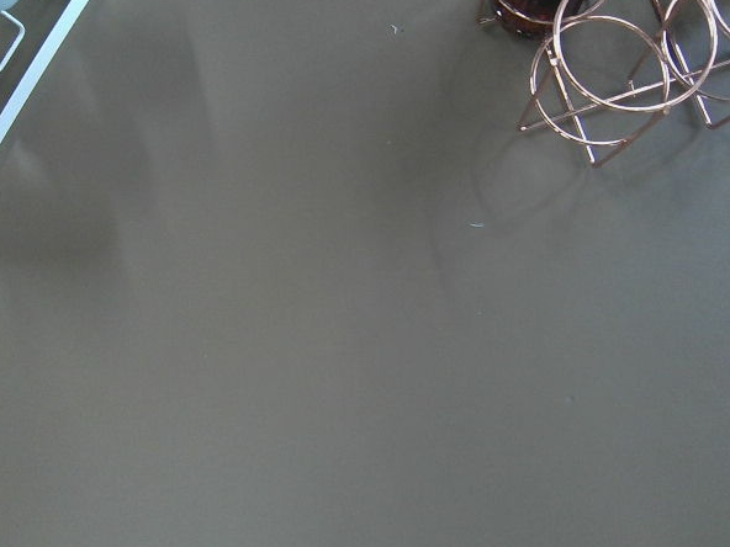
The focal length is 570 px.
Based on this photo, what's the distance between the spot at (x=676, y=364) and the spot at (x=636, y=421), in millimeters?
Around 50 millimeters
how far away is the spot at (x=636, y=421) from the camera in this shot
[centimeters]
Around 40.7 centimeters
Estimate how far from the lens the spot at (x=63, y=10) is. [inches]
Around 18.0 inches
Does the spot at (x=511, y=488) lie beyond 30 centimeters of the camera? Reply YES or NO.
YES
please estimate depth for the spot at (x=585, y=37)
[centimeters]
Around 43.6 centimeters
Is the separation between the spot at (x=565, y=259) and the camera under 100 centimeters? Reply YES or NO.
YES
